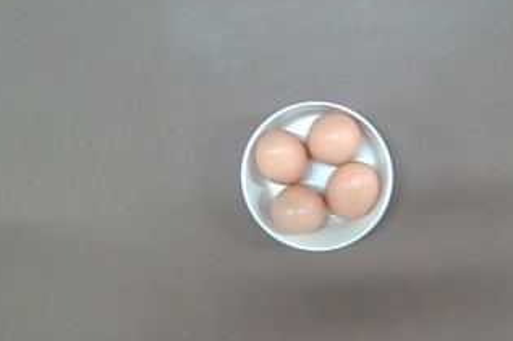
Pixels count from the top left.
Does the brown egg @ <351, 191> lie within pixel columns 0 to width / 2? no
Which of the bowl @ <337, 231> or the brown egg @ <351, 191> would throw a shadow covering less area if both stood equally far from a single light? the brown egg
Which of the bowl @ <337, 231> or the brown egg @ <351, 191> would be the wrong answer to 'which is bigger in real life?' the brown egg
